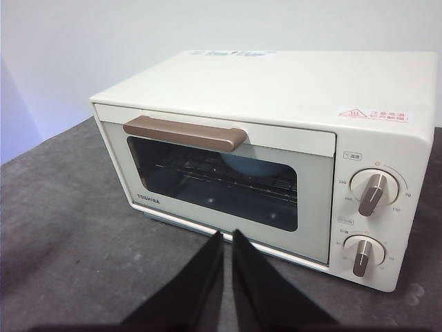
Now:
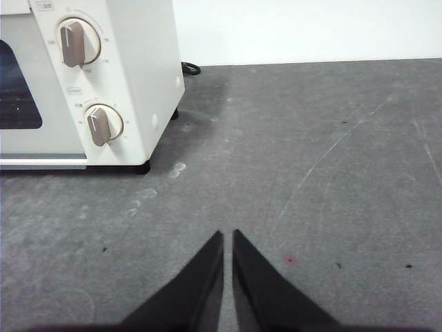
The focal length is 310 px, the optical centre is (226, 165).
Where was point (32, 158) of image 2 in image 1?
[272, 248]
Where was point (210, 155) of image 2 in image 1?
out of view
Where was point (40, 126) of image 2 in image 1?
[293, 231]
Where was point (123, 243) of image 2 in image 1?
out of view
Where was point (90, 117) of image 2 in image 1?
[361, 254]
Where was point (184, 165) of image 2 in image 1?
[421, 289]
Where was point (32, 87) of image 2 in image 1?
[301, 204]
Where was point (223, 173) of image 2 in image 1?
out of view
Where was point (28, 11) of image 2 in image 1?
[331, 155]
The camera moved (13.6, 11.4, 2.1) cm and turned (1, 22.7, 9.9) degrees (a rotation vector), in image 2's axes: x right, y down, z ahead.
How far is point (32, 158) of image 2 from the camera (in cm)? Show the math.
Same point in image 1: (272, 248)
Lens distortion: small
Without the rotation = (272, 248) rotated by (-1, -22.7, -9.9) degrees = (162, 256)
Disparity in x = 162 − 32 = 130 px
Pixels from centre = 162 − 226 = -64 px
Depth = (focal length × move right − pixels from centre × move ahead) / disparity = (310 × 13.6 − (-64) × 2.1) / 130 = (4216 − (-134.4)) / 130 = 4350.4 / 130 = 33.5 cm
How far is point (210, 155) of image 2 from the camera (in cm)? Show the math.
Same point in image 1: out of view, so can't triangulate
Depth by eye ≈ 38.9 cm
